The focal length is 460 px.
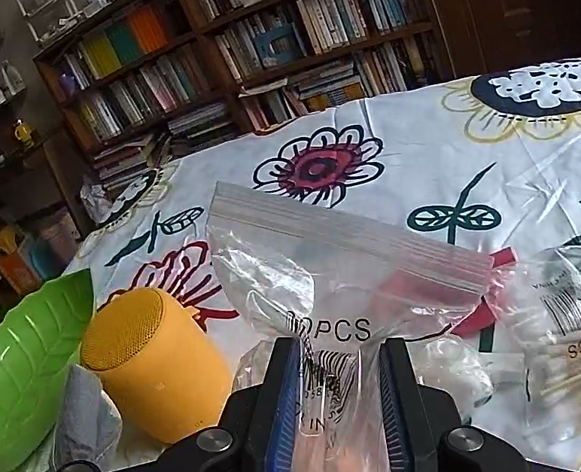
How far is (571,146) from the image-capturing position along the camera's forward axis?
32.1cm

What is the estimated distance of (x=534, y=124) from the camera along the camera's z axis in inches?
14.33

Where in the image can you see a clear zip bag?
(342, 281)

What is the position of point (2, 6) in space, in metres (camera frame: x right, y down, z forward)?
(-1.484, -1.123, 1.789)

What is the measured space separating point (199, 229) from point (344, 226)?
340 mm

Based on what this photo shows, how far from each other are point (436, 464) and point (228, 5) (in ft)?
5.619

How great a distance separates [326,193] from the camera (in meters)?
0.415

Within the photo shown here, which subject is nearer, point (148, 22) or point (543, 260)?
point (543, 260)

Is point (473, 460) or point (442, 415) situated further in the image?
point (442, 415)

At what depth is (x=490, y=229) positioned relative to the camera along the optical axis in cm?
29.1

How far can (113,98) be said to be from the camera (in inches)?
73.30

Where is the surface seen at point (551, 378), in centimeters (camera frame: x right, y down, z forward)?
(12.1, 6.8, 18.6)

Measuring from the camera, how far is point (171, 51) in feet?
5.435

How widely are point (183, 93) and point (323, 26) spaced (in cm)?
63.4

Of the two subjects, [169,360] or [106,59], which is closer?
[169,360]

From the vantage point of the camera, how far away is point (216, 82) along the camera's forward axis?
5.580 feet

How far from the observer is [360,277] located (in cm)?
12.7

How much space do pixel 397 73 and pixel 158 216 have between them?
1266mm
